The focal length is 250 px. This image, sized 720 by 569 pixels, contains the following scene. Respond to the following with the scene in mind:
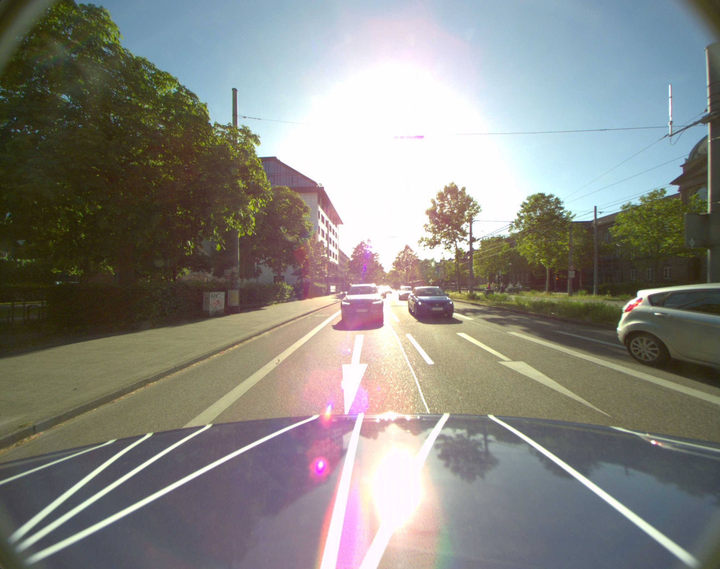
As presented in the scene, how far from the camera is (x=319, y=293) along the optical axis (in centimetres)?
3506

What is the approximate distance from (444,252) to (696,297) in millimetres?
23716

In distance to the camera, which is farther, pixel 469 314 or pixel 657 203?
pixel 657 203

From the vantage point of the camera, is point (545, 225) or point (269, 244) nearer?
point (269, 244)

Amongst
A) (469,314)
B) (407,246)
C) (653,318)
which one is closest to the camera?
(653,318)

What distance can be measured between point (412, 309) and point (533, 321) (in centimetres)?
518

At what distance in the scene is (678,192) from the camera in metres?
42.2

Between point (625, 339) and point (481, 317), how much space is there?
756 centimetres

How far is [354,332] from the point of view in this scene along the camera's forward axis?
9.20 m

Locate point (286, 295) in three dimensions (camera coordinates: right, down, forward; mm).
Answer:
(-6616, 699, 22247)

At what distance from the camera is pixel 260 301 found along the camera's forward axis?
688 inches

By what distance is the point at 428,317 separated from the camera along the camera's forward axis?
1286 cm

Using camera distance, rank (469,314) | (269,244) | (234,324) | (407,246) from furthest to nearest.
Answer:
(407,246)
(269,244)
(469,314)
(234,324)

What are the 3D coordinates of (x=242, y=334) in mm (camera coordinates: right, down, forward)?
(-4095, 1612, 8728)

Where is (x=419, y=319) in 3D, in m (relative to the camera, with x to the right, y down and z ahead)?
(2.79, 1.57, 12.16)

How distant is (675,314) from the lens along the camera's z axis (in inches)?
188

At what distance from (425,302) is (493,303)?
9.04 m

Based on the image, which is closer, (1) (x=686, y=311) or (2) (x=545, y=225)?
(1) (x=686, y=311)

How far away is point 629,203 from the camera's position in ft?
92.7

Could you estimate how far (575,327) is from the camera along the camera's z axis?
8.90 m

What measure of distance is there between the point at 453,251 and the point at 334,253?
149 feet

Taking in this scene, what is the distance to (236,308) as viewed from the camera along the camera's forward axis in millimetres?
13226

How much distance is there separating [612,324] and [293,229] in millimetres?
22288
